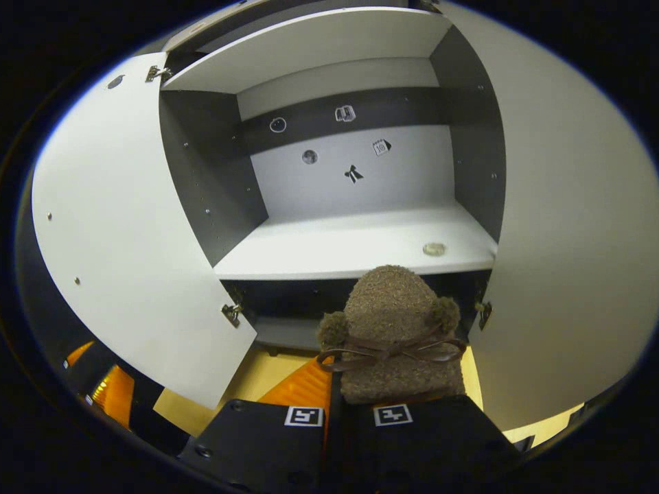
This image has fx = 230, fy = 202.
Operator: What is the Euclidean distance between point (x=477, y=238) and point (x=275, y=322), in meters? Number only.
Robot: 0.454
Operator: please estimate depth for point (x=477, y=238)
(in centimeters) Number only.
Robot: 28.7
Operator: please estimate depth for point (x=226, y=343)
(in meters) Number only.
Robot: 0.350
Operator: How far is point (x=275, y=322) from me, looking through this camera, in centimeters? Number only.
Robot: 47.1
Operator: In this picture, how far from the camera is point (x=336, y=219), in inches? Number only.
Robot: 19.0
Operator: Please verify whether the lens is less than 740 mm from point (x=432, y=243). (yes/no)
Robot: yes
